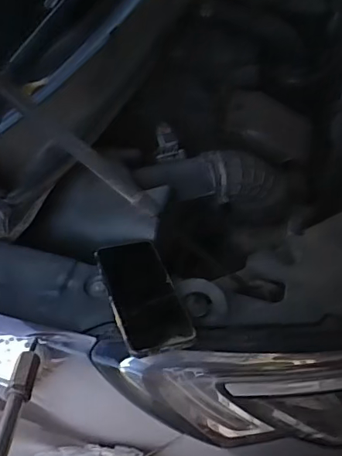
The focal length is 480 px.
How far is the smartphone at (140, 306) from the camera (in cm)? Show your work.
Opposite edges: (126, 243), (162, 349)
Physical size across the view: about 12.9 cm
Size in pixels = sqrt((162 - 126)^2 + (349 - 243)^2) = 112 px
Distance = focal length * physical size / size in pixels = 480 * 12.9 / 112 = 55.3 cm
